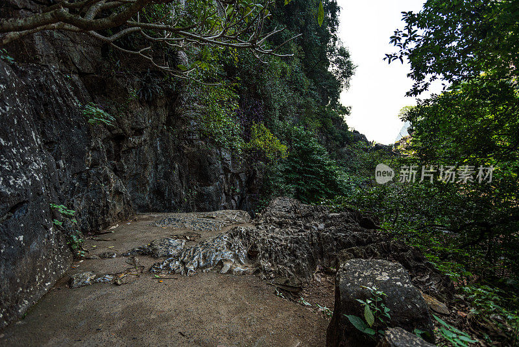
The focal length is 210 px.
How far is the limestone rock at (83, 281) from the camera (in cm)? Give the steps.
Edge pixels: (68, 282), (95, 276)
Real size ≈ 31.0 cm
Size in pixels = sqrt((95 - 68)^2 + (282 - 276)^2) = 28 px
Distance = focal length * real size / size in pixels = 210 * 31.0 / 28 = 232.5 cm
